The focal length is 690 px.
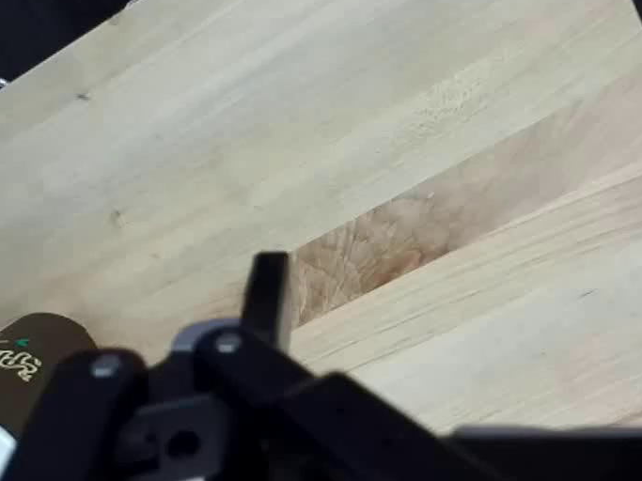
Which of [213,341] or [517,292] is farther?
[517,292]

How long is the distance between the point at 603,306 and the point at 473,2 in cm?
18.3

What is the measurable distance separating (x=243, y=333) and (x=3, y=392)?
0.255 meters

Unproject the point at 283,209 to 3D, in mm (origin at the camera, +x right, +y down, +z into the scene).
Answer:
(-20, -17, 376)

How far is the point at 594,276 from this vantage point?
0.375 metres

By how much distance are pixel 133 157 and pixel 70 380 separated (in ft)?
0.919

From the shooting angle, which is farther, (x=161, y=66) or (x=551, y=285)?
(x=551, y=285)

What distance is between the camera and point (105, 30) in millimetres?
347

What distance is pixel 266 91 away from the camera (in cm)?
35.2

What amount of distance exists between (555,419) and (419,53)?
0.231 m

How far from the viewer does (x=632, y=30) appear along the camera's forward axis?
0.324m

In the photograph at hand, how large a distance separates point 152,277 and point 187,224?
40mm

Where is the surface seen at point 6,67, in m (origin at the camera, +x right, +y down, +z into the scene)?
(-0.575, -0.319, 1.274)

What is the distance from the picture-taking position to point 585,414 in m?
0.407

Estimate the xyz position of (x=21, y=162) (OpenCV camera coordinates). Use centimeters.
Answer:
(-16.2, -4.2, 37.9)

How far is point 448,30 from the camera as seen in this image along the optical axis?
0.332m

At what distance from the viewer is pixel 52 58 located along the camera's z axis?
14.01 inches

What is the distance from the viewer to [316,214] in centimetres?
37.5

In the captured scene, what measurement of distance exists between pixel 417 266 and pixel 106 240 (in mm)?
174

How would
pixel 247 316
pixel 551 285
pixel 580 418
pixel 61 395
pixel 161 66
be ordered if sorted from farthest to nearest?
1. pixel 580 418
2. pixel 551 285
3. pixel 161 66
4. pixel 247 316
5. pixel 61 395

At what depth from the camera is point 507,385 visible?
0.404 meters

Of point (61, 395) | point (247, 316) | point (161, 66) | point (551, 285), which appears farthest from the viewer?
point (551, 285)

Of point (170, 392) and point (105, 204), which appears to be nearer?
point (170, 392)
